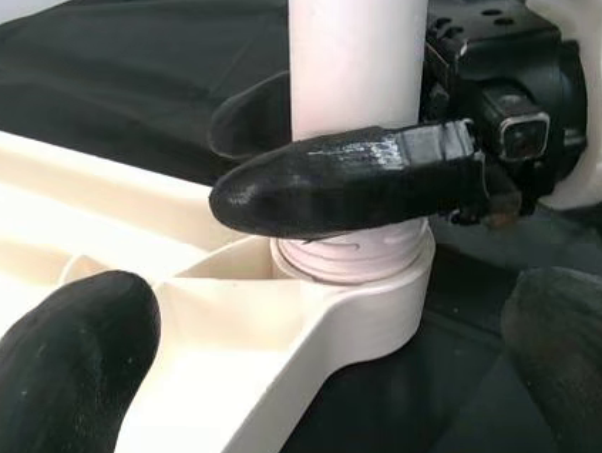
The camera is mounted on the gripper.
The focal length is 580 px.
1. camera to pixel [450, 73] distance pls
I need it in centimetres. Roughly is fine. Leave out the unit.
17
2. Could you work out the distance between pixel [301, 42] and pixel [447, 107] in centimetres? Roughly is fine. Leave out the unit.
5
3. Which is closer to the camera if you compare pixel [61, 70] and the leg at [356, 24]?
leg at [356, 24]
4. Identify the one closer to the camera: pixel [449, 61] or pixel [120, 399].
pixel [120, 399]
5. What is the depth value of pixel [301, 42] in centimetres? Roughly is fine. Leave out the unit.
16
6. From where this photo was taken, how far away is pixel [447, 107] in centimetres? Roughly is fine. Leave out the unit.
17
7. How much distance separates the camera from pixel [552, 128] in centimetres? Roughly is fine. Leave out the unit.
16
